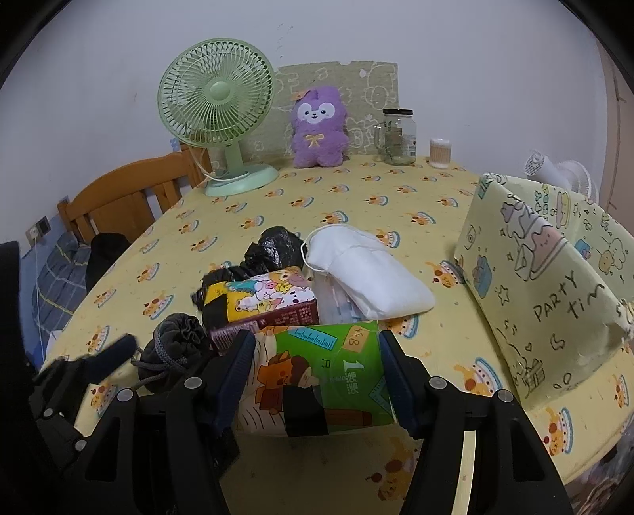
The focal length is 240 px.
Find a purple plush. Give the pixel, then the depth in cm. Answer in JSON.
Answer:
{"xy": [317, 127], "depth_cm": 48.4}

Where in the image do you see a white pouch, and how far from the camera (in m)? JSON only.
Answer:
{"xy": [365, 277], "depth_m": 0.152}

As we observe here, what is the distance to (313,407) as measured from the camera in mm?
92

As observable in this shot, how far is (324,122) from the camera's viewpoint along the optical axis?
480 mm

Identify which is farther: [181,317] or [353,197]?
[353,197]

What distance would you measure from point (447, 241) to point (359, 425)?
0.235 m

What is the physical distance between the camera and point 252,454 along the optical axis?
108 mm

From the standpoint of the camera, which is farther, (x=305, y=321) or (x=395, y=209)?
(x=395, y=209)

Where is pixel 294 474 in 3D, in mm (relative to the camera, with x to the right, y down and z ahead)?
(-11, 108, 98)

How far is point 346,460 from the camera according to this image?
0.335ft

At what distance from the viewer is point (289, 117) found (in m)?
0.558

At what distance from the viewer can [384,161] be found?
53.5 cm

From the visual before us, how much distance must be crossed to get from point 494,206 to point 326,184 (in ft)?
1.092

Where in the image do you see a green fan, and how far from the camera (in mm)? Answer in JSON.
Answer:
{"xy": [218, 111], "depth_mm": 322}

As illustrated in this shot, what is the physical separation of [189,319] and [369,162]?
0.549 metres

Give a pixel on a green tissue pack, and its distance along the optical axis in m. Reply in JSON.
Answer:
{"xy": [325, 376], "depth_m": 0.099}

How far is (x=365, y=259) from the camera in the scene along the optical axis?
162 millimetres

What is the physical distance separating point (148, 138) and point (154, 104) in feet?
0.382

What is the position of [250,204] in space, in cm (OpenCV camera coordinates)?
(-11.0, -11.5, 39.3)

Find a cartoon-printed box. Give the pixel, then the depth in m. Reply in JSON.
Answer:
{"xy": [266, 305], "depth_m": 0.146}

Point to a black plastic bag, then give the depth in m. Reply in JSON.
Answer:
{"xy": [274, 250], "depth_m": 0.198}

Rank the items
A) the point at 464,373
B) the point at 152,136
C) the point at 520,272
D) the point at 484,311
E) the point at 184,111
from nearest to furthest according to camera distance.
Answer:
the point at 520,272
the point at 464,373
the point at 484,311
the point at 184,111
the point at 152,136

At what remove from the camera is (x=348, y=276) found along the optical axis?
6.21 inches
